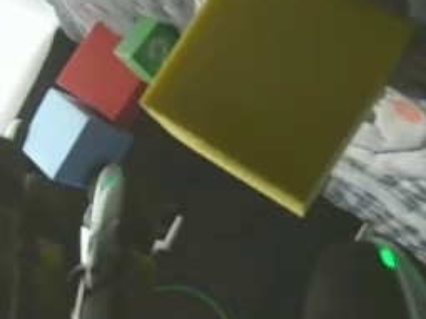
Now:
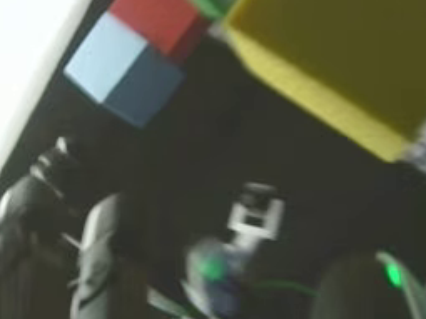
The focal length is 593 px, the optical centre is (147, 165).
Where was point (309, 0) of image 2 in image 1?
[212, 80]
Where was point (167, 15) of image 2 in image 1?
[112, 82]
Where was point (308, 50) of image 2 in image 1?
[212, 124]
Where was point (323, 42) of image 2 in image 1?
[225, 116]
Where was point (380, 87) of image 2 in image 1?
[275, 154]
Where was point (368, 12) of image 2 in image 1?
[263, 89]
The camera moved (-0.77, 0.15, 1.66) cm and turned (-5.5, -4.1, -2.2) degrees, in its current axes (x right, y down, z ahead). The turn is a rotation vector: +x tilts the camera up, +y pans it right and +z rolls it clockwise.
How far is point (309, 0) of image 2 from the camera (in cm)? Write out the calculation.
Match in image 1: (212, 80)
Lens distortion: small
Corrected for the turn = (212, 80) rotated by (5.5, 4.1, 2.2) degrees = (261, 23)
Disparity in x = 261 - 309 = -48 px
Pixels from centre = 261 - 147 = 114 px
Depth = (focal length · move right - pixels from centre · move ahead) / disparity = (593 · (-0.77) - 114 · 1.66) / (-48) = (-456.61 - 189.24) / (-48) = -645.85 / (-48) = 13.5 cm
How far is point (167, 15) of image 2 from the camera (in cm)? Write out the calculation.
Match in image 1: (112, 82)
Lens distortion: small
Corrected for the turn = (112, 82) rotated by (5.5, 4.1, 2.2) degrees = (159, 23)
Disparity in x = 159 - 167 = -8 px, too small to triangulate
Estimated depth ≈ 38.9 cm
